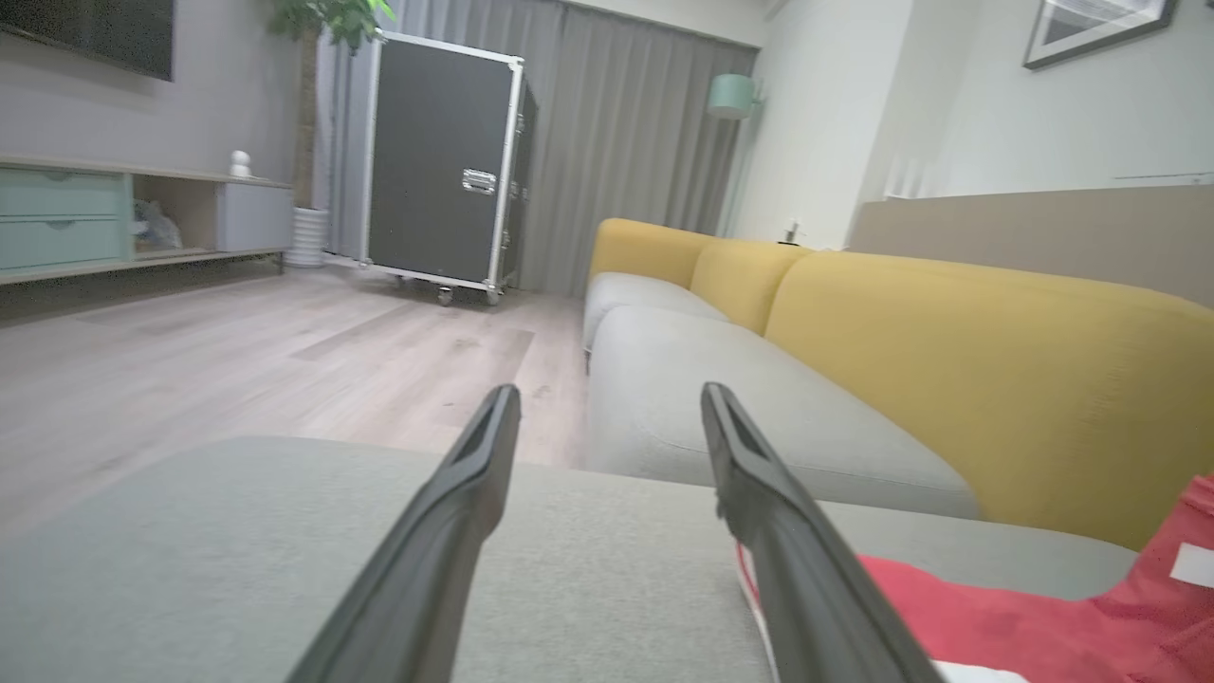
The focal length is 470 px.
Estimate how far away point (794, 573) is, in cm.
6.3
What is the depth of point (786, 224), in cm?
241.5
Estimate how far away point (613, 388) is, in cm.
91.2
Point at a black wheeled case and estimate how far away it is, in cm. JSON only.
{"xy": [442, 162], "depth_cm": 237.5}
